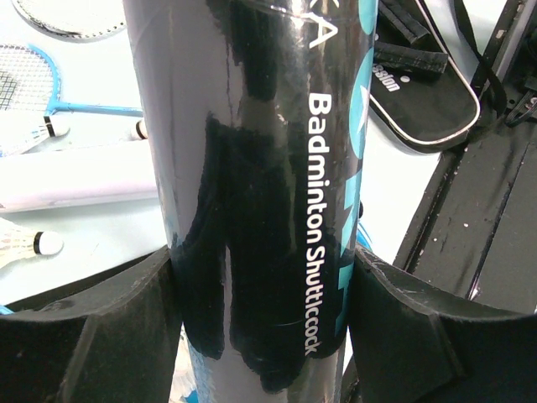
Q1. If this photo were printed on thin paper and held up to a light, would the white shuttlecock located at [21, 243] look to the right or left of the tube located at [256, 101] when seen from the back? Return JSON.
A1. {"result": "right"}

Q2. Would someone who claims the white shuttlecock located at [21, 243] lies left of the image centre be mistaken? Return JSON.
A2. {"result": "no"}

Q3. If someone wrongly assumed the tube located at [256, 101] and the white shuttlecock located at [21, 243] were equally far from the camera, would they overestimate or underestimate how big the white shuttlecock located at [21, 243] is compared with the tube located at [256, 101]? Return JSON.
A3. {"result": "underestimate"}

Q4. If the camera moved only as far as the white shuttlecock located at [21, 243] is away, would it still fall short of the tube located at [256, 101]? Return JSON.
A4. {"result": "no"}

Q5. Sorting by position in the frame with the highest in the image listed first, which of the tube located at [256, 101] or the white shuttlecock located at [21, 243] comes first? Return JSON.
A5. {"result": "the tube"}

